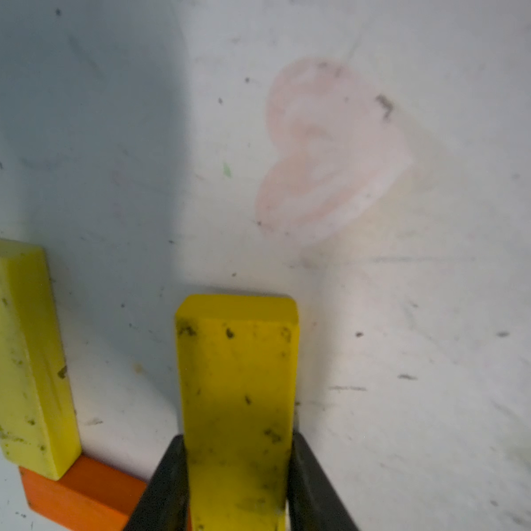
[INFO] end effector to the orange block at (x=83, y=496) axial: 0.5 centimeters.
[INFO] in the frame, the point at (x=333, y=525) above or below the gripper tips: Below.
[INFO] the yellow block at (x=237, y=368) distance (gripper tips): 3.8 centimeters.
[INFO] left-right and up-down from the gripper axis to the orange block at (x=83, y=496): Left by 5.9 centimeters, down by 3.7 centimeters.
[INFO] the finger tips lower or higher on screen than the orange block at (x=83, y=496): Higher.
